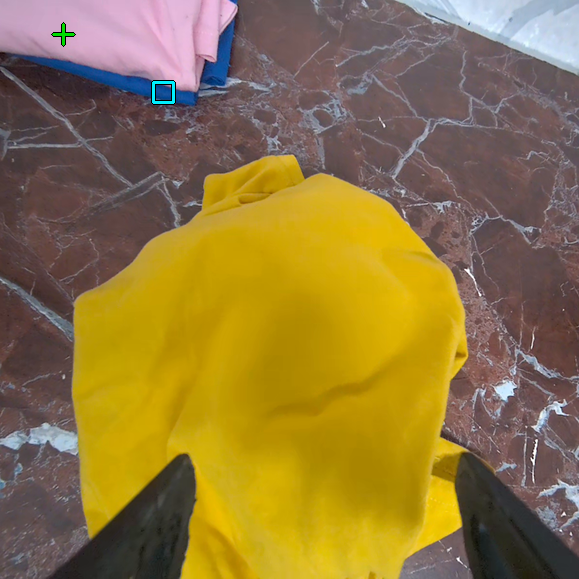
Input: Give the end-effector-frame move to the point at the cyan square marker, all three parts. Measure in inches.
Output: Left 5.1 inches, then up 4.1 inches, then forward 9.9 inches
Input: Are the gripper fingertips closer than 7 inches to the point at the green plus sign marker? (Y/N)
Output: N
